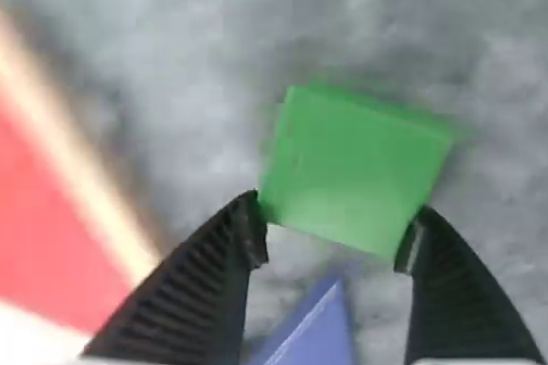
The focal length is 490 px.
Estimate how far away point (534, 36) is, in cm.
10.9
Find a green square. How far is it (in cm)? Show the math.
Location: (357, 160)
Endpoints: (274, 142), (430, 193)
Apparent span = sqrt((430 - 274)^2 + (193 - 142)^2) = 164 px
Actual span: about 3.6 cm
Depth = focal length * actual span / apparent span = 490 * 3.6 / 164 = 10.8 cm
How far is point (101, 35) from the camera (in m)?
0.12
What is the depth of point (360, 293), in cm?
14.1
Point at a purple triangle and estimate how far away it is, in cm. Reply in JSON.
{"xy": [307, 357], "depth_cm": 13.7}
